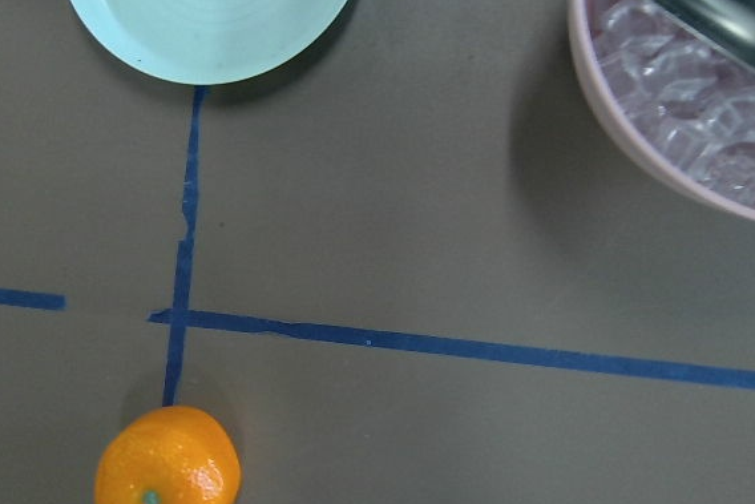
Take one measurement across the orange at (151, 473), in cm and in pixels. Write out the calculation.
Actual size ≈ 7.4 cm
Endpoints: (97, 473), (239, 473)
Apparent size = 239 − 97 = 142 px
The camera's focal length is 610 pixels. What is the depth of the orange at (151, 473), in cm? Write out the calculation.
Distance from the camera = focal length × actual size / apparent size = 610 × 7.4 / 142 = 31.8 cm
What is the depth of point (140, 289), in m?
0.368
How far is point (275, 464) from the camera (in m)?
0.355
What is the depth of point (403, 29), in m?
0.355
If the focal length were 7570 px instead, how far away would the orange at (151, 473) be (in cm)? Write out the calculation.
Distance from the camera = focal length × actual size / apparent size = 7570 × 7.4 / 142 = 394.5 cm
